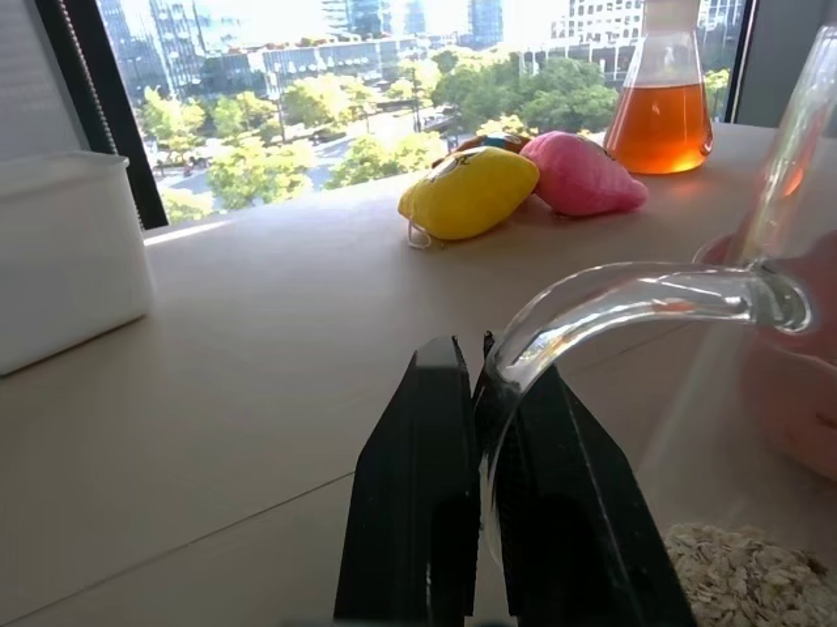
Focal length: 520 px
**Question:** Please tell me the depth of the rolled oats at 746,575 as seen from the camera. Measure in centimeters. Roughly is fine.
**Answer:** 15 centimeters

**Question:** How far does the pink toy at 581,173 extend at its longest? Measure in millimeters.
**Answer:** 91 millimeters

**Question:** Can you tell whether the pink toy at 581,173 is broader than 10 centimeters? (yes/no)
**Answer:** no

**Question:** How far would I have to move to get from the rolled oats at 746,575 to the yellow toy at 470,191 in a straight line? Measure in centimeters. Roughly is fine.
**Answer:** 30 centimeters

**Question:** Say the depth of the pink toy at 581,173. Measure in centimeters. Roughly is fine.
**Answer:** 40 centimeters

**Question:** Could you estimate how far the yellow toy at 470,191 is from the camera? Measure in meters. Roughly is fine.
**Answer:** 0.40 meters

